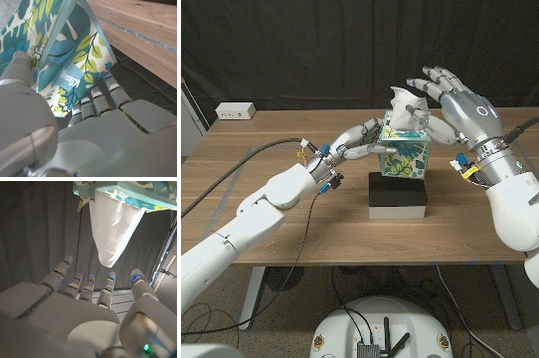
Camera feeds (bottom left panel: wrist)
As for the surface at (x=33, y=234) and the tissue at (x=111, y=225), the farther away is the surface at (x=33, y=234).
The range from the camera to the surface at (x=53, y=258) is 27.4 in.
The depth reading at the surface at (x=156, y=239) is 34.1 in.
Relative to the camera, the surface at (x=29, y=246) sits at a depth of 24.9 in.
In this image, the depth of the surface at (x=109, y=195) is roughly 4.3 in.
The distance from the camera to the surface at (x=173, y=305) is 71.0 in.
